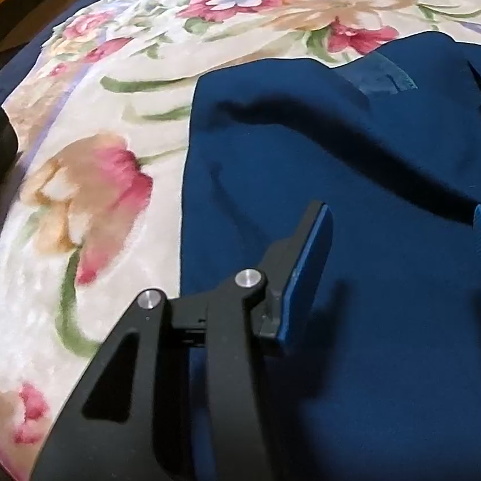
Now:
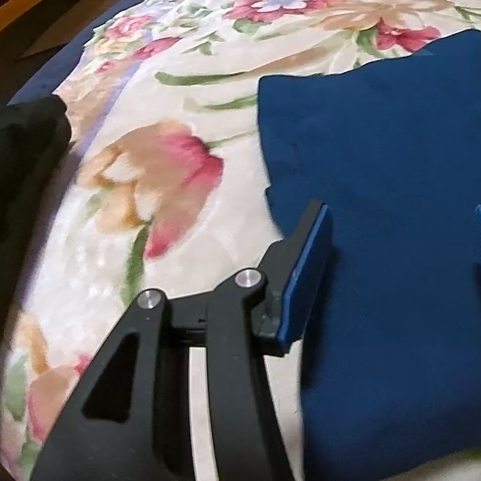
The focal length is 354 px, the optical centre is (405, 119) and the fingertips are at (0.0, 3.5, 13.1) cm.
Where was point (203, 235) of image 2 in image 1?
[129, 263]
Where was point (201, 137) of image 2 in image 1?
[134, 152]
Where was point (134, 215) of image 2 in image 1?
[67, 237]
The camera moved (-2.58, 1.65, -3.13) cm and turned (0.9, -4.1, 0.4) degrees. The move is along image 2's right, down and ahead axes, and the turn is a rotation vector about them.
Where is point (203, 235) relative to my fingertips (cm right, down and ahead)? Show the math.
Same point in image 1: (129, 263)
Lens distortion: too large to triangulate
Depth ≈ 19.4 cm
Right of the camera ≈ -13.2 cm
Down from the camera ≈ 7.6 cm
From the fingertips = (right, down, depth) − fingertips = (-13.2, 7.6, 19.4) − (0.0, 3.5, 13.1) = (-13.2, 4.1, 6.3) cm
Between the fingers? no
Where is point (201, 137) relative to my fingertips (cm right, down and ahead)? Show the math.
Same point in image 1: (134, 152)
Lens distortion: too large to triangulate
Depth ≈ 26.9 cm
Right of the camera ≈ -17.7 cm
Down from the camera ≈ 1.6 cm
From the fingertips = (right, down, depth) − fingertips = (-17.7, 1.6, 26.9) − (0.0, 3.5, 13.1) = (-17.7, -1.9, 13.8) cm
Between the fingers? no
